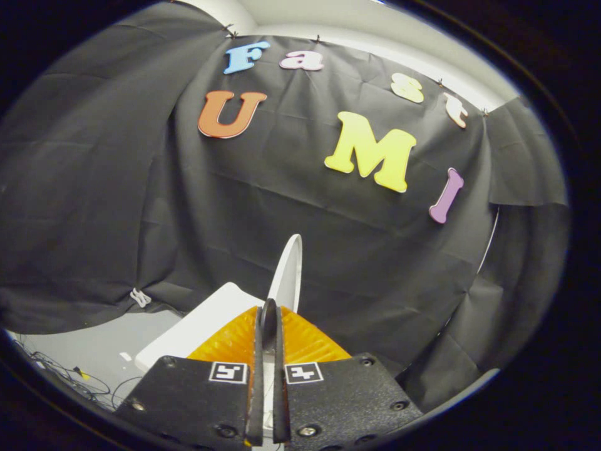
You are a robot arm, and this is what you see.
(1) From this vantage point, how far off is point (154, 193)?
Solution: approximately 915 millimetres
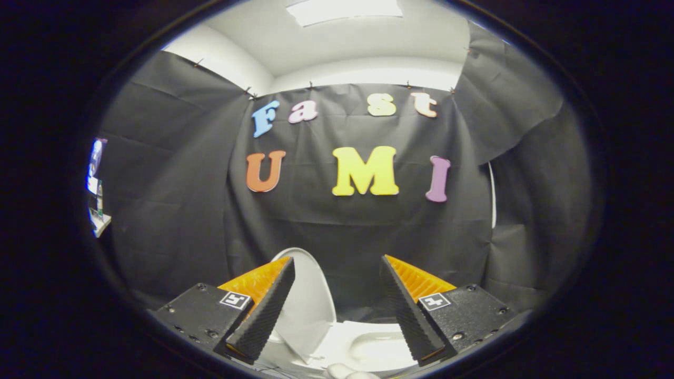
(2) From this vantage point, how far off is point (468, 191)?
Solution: approximately 837 millimetres
